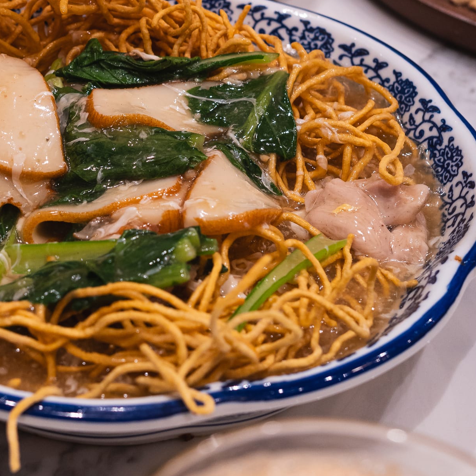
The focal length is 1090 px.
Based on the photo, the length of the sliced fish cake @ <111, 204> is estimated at 5.4 centimetres.
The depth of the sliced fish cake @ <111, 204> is 35.8 centimetres.
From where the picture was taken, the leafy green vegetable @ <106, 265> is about 33.8 centimetres away.
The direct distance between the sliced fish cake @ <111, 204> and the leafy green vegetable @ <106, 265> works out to 2.7 centimetres.
